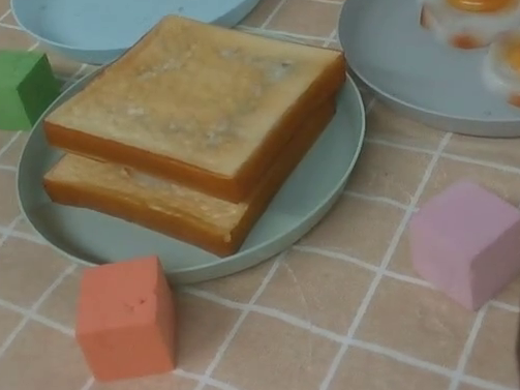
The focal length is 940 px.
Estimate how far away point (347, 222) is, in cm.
45.8
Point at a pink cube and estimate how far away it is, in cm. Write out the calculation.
Position in the image: (468, 229)
Opposite edges: (438, 287), (499, 196)
Apparent size = sqrt((499 - 438)^2 + (287 - 196)^2) = 110 px
True size ≈ 4.8 cm
Distance from the camera = focal length * true size / apparent size = 940 * 4.8 / 110 = 41.0 cm
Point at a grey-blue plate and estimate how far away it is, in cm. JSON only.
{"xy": [419, 73], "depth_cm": 53.7}
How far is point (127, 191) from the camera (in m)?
0.481
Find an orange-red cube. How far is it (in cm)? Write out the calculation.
Position in the image: (124, 304)
Opposite edges: (115, 263), (133, 376)
Apparent size = sqrt((133 - 115)^2 + (376 - 263)^2) = 114 px
True size ≈ 4.9 cm
Distance from the camera = focal length * true size / apparent size = 940 * 4.9 / 114 = 40.4 cm
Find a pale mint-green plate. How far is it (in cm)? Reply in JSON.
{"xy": [92, 237], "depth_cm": 48.2}
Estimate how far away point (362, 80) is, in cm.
51.6
